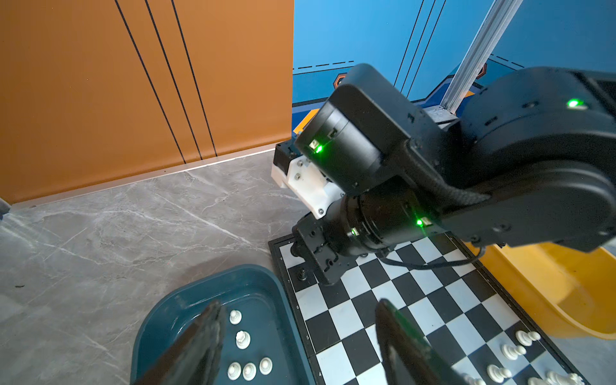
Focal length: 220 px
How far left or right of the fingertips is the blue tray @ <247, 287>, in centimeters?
Left by 7.4 cm
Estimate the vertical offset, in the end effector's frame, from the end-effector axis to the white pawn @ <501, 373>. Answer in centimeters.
Down by 21.0 cm
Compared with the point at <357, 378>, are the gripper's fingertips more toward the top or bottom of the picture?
Top
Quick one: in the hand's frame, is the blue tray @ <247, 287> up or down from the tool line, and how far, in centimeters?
Down by 17.0 cm
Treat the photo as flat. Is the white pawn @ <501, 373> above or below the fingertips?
Below
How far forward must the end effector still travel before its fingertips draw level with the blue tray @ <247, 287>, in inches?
6.2 in
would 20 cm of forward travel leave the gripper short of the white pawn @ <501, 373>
No
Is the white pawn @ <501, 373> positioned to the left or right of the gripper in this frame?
Right
